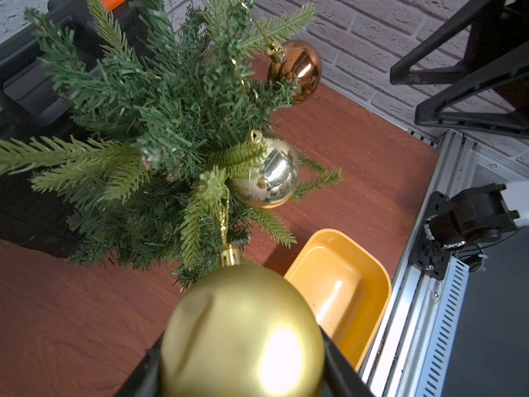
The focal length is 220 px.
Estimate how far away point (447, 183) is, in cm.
56.9
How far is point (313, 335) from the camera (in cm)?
7.2
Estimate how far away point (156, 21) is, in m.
0.142
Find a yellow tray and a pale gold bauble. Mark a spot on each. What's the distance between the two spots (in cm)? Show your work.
Yellow tray: pixel (340, 279), depth ~ 45.4 cm
Pale gold bauble: pixel (265, 188), depth ~ 16.4 cm
Offset in the image plane ~ 23.6 cm
Depth offset = 45.4 - 16.4 = 29.0 cm
Distance = sqrt(offset in the image plane**2 + depth offset**2) = sqrt(23.6**2 + 29.0**2) = 37.4 cm
